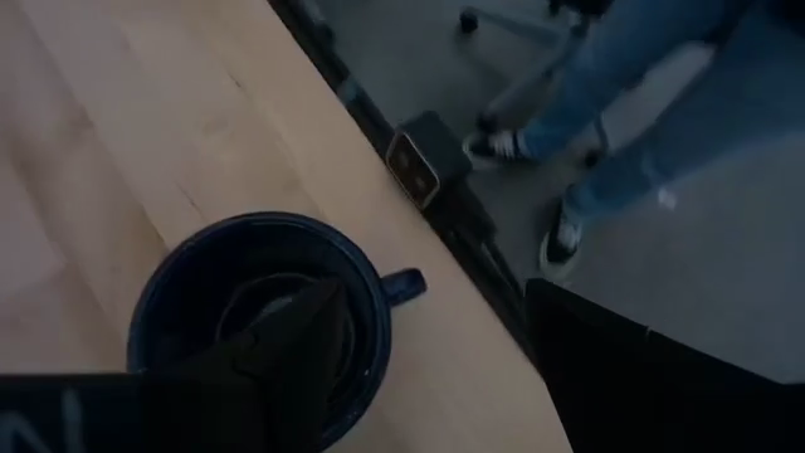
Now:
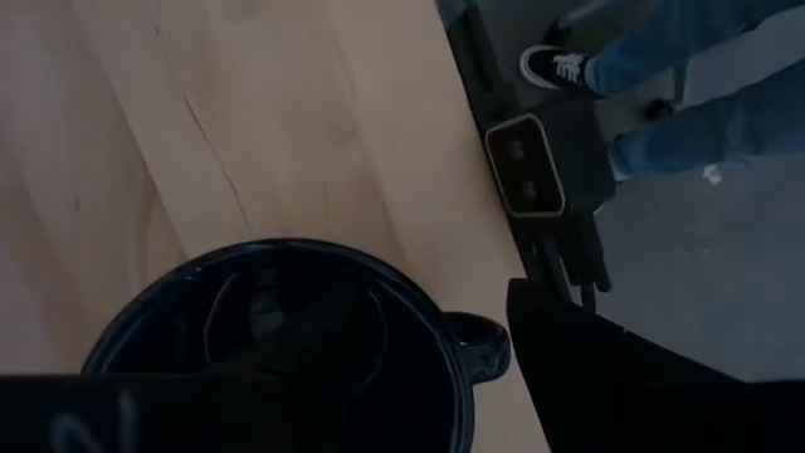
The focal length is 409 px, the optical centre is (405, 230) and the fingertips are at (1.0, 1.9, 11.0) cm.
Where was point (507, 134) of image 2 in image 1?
[396, 152]
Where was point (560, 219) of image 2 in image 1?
[442, 193]
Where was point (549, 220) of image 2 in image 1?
[439, 198]
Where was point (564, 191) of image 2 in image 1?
[435, 172]
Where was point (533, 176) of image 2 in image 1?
[419, 173]
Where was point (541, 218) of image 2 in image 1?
[433, 199]
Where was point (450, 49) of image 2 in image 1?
[350, 116]
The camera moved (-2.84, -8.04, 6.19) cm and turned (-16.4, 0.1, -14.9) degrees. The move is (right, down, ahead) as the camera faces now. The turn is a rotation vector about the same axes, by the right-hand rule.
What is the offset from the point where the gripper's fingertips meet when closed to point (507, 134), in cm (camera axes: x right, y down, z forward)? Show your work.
Match in image 1: (396, 152)
Lens distortion: small
Without the rotation = (396, 152) rotated by (16.4, -0.1, 14.9) degrees = (433, 22)
Shift in y = 22 - 134 = -112 px
Pixels from centre = 22 - 230 = -208 px
Depth = (focal length · move down - pixels from centre · move ahead) / shift = (409 · (-8.04) - (-208) · 6.19) / (-112) = (-3288.36 - (-1287.52)) / (-112) = -2000.84 / (-112) = 17.9 cm
Right of the camera = (x - centre x) · depth / focal length = (507 - 405) · 17.9 / 409 = 4.5 cm
Down from the camera = (y - centre y) · depth / focal length = (134 - 230) · 17.9 / 409 = -4.2 cm
Offset = (right, down, depth) - fingertips = (4.5, -4.2, 17.9) - (1.0, 1.9, 11.0) = (3.5, -6.1, 6.9) cm
Is that point where the fingertips would close? no
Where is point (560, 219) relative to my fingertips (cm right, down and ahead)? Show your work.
Match in image 1: (442, 193)
Lens distortion: small
Without the rotation = (442, 193) rotated by (16.4, -0.1, 14.9) degrees = (468, 82)
Shift in y = 82 - 219 = -137 px
Pixels from centre = 82 - 230 = -148 px
Depth = (focal length · move down - pixels from centre · move ahead) / shift = (409 · (-8.04) - (-148) · 6.19) / (-137) = (-3288.36 - (-916.12)) / (-137) = -2372.24 / (-137) = 17.3 cm
Right of the camera = (x - centre x) · depth / focal length = (560 - 405) · 17.3 / 409 = 6.6 cm
Down from the camera = (y - centre y) · depth / focal length = (219 - 230) · 17.3 / 409 = -0.5 cm
Offset = (right, down, depth) - fingertips = (6.6, -0.5, 17.3) - (1.0, 1.9, 11.0) = (5.6, -2.4, 6.3) cm
Is that point where the fingertips would close? no
